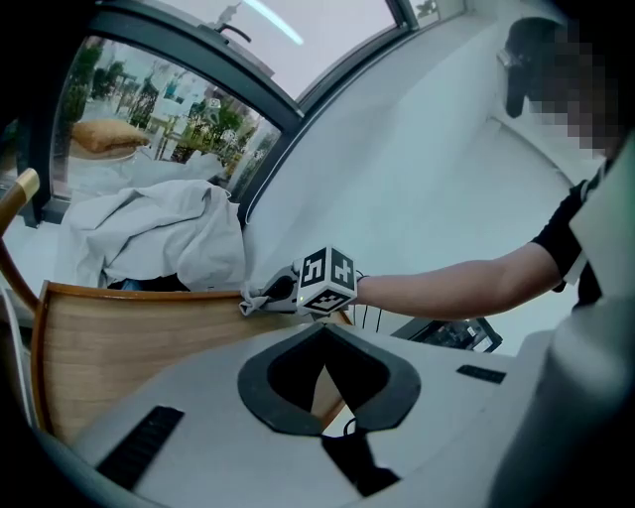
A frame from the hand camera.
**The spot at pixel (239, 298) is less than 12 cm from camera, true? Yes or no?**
no

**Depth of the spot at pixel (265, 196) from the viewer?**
around 55.1 cm

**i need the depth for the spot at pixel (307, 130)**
around 45.4 cm

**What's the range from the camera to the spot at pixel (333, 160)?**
around 40.5 cm

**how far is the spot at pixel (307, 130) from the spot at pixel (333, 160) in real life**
around 19.5 cm

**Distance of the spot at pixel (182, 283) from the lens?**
around 32.5 cm

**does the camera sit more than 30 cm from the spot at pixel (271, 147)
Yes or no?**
yes

